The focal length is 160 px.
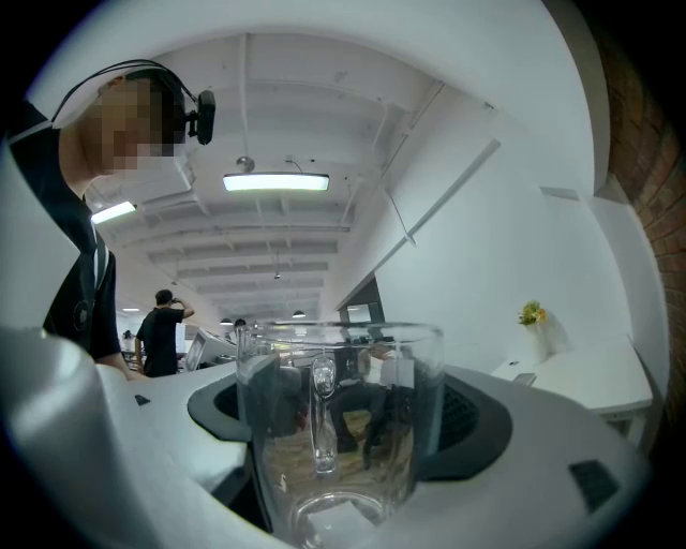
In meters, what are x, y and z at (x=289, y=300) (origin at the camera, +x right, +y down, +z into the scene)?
(-2.021, 0.913, 5.895)

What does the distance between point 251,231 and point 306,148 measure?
1.904 m

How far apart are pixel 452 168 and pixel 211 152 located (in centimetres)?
259.5

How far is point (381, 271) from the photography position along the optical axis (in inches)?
96.03

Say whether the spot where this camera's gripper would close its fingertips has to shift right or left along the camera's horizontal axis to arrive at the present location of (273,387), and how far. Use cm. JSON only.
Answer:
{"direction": "left", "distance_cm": 2.6}

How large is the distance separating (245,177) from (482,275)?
2.345 m

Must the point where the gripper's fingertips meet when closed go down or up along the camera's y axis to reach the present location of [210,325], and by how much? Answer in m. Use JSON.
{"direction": "down", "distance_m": 1.730}

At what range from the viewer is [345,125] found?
151.0 cm

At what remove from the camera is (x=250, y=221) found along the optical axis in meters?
2.640

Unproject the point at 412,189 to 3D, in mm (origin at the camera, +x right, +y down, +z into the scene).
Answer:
(745, -951, 1560)

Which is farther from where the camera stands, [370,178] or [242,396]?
[370,178]

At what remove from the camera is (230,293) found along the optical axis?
16.252ft

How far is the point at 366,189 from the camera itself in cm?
246.8

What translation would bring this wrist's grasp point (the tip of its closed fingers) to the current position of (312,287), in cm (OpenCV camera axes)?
(-113.5, 36.4, 574.8)

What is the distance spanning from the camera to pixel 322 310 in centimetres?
597.2

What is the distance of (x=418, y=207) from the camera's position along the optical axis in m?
1.507

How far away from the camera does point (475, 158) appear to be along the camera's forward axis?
2.755ft

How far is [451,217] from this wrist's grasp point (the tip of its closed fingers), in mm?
1564

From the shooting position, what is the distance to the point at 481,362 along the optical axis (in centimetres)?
94.3

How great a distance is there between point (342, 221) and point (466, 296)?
2434 millimetres

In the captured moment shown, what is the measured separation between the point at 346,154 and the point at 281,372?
228.8 centimetres

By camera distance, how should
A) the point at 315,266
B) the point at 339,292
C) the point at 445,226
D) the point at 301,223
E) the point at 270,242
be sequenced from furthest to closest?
the point at 315,266 > the point at 339,292 > the point at 270,242 > the point at 301,223 > the point at 445,226

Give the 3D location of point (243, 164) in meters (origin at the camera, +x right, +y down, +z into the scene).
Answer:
(-0.971, -1.092, 1.245)

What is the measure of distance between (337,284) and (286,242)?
1794 millimetres

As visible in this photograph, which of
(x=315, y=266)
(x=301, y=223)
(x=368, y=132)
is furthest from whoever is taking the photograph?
(x=315, y=266)

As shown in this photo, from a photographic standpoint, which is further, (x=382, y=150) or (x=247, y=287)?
(x=247, y=287)

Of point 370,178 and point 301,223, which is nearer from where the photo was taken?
point 370,178
